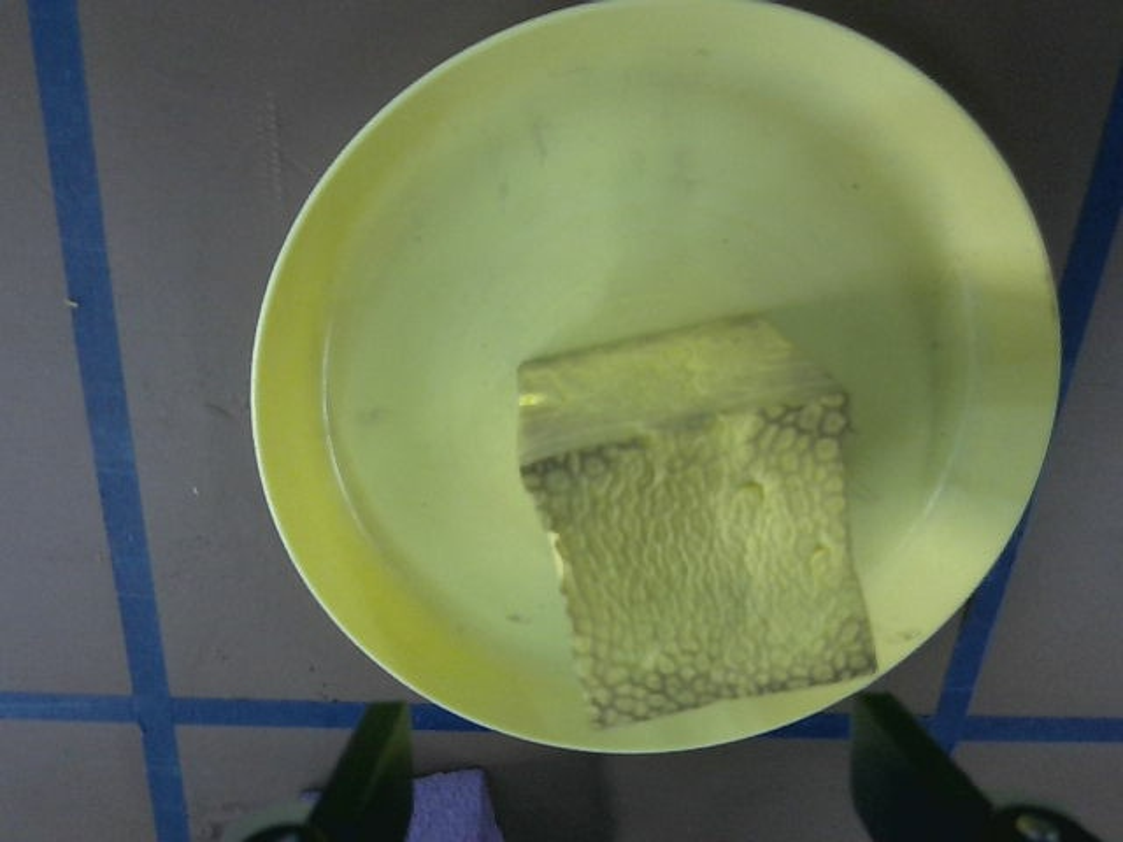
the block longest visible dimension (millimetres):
83
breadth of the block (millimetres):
55
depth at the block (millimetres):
153
